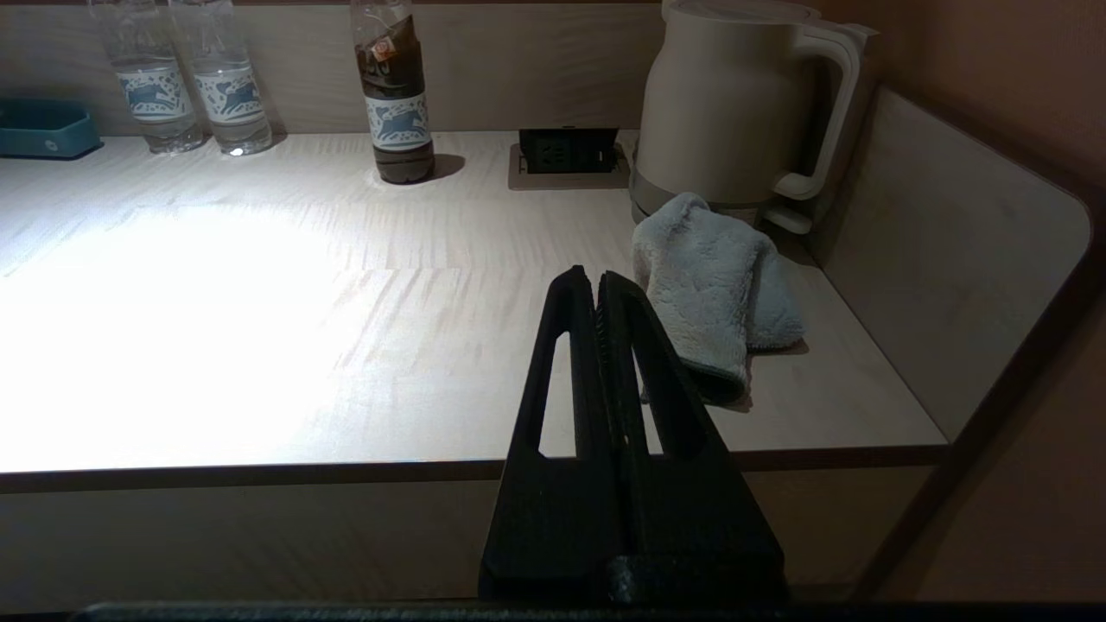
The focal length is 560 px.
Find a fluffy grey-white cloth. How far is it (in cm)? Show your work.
Location: (708, 275)
Edge pixels: (670, 201), (753, 349)
Span in pixels = sqrt((753 - 670)^2 + (349 - 201)^2) = 170 px
True span: about 12.0 cm
Distance from the camera = focal length * true span / span in pixels = 560 * 12.0 / 170 = 39.5 cm
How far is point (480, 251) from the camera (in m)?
0.50
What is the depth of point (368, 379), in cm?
37.4
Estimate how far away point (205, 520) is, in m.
0.34
